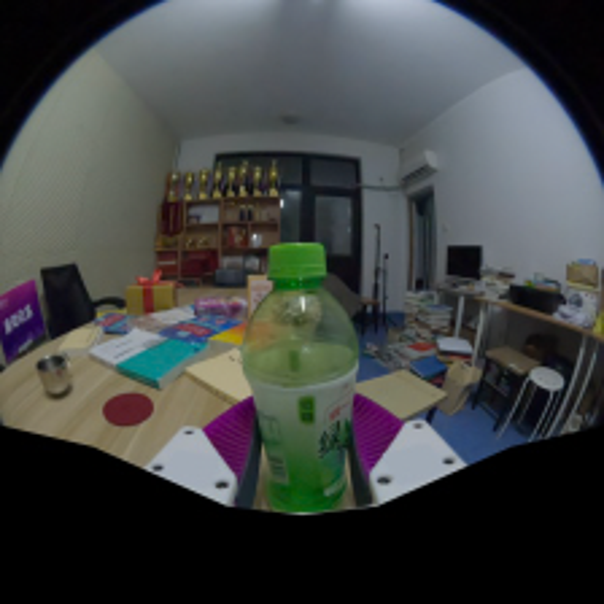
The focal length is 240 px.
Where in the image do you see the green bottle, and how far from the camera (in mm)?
(300,378), 89 mm

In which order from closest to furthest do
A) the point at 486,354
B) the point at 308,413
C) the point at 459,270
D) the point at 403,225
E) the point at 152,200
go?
1. the point at 308,413
2. the point at 486,354
3. the point at 459,270
4. the point at 152,200
5. the point at 403,225

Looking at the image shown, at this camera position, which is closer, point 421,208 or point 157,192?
point 157,192

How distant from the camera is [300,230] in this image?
3.280 m

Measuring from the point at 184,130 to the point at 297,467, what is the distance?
3.873 metres

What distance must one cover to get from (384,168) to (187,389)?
4054mm

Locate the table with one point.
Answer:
(109, 378)

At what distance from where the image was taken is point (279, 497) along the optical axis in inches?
4.56

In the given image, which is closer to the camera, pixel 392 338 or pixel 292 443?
pixel 292 443

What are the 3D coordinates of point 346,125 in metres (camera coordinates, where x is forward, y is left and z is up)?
(2.685, -0.629, 2.560)

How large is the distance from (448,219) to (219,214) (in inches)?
113.89

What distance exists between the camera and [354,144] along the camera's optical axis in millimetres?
3140

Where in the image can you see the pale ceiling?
(297,68)

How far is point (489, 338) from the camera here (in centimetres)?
171.0

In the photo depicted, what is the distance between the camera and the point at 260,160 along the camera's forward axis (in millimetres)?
2997

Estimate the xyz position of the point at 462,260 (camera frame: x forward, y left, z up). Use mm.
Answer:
(2093, -1718, 437)

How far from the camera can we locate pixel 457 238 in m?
2.221

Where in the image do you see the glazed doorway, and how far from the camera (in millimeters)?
(330, 211), 3304 millimeters

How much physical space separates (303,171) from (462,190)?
2.241 metres

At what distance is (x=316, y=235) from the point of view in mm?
3329

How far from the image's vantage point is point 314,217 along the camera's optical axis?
3.278m
